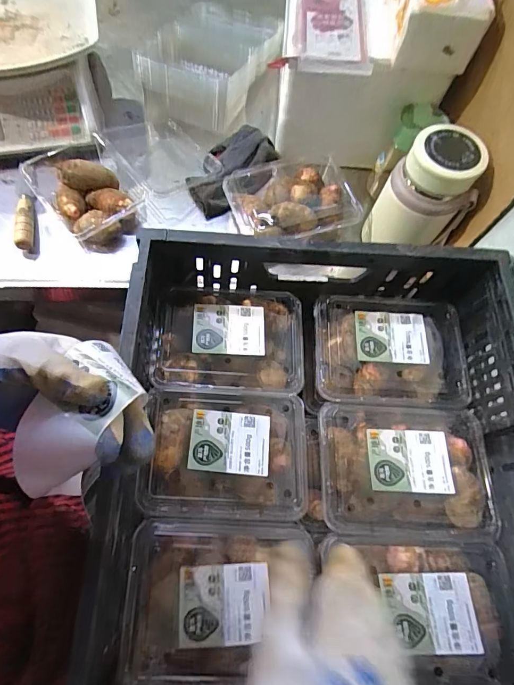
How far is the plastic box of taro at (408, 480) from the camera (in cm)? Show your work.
Opposite edges: (321, 473), (489, 473)
True span ≈ 17.9 cm
Span in the image = 489 - 321 = 168 px
Focal length ≈ 400 px
Depth = focal length × true span / span in the image = 400 × 17.9 / 168 = 42.6 cm
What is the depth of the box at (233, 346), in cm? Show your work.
Opposite edges: (145, 343), (303, 350)
True span ≈ 18.3 cm
Span in the image = √((303 - 145)² + (350 - 343)²) = 158 px
Depth = focal length × true span / span in the image = 400 × 18.3 / 158 = 46.3 cm
